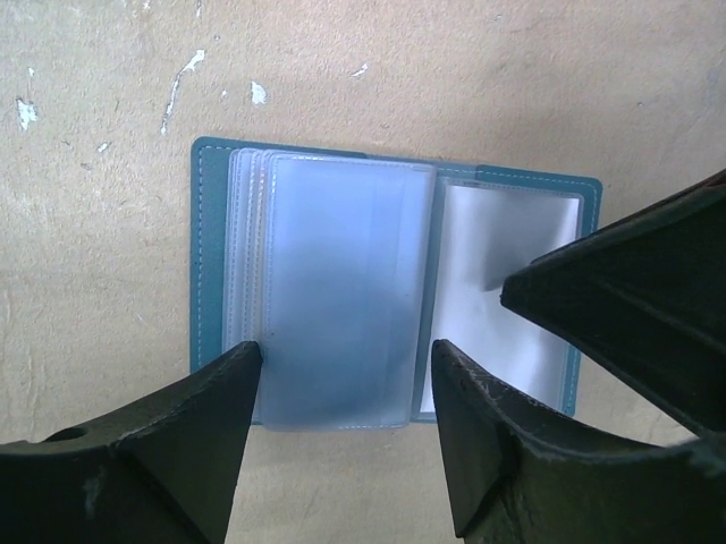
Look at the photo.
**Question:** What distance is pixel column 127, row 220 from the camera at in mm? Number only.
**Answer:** 148

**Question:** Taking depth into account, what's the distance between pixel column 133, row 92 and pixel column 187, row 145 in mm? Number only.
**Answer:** 23

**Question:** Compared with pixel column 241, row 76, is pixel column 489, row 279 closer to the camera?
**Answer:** no

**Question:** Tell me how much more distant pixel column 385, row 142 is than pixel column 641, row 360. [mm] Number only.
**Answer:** 33

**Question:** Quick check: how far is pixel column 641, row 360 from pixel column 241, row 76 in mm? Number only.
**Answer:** 154

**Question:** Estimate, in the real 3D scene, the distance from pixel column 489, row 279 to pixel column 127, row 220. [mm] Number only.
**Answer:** 135

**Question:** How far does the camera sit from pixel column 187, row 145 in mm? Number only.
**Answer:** 147

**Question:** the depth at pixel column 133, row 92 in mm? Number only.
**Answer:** 141

